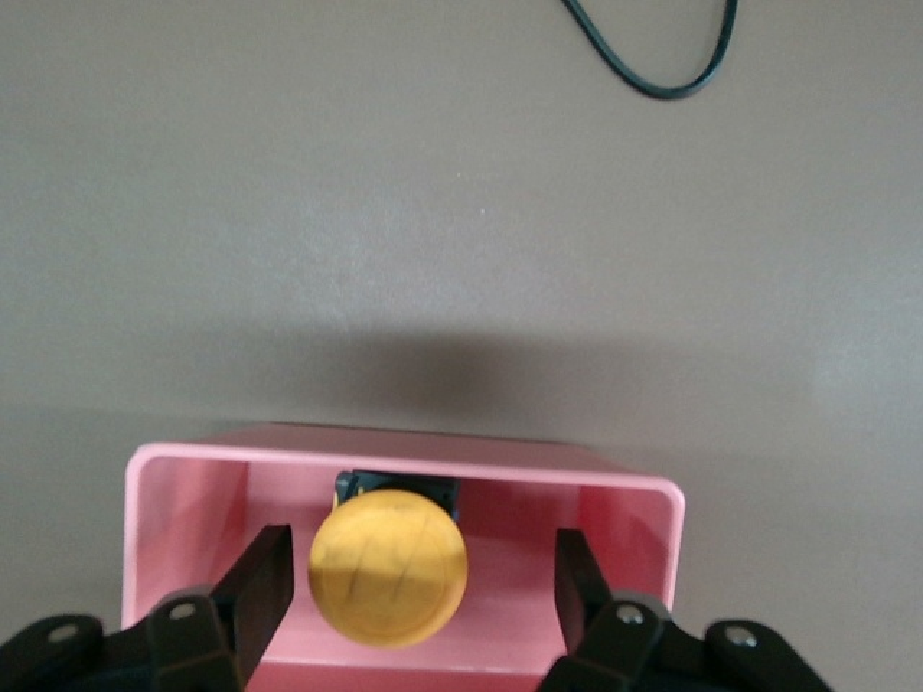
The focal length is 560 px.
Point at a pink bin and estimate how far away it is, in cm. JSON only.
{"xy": [199, 498], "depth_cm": 17.2}
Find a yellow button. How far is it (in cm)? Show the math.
Pixel: (390, 558)
Edges: (309, 568), (466, 568)
Size in pixels = 466 - 309 = 157 px
True size ≈ 3.7 cm
Depth = focal length · true size / size in pixels = 560 · 3.7 / 157 = 13.2 cm
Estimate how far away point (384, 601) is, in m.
0.13
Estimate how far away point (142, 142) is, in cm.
20.3
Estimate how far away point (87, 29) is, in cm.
20.0
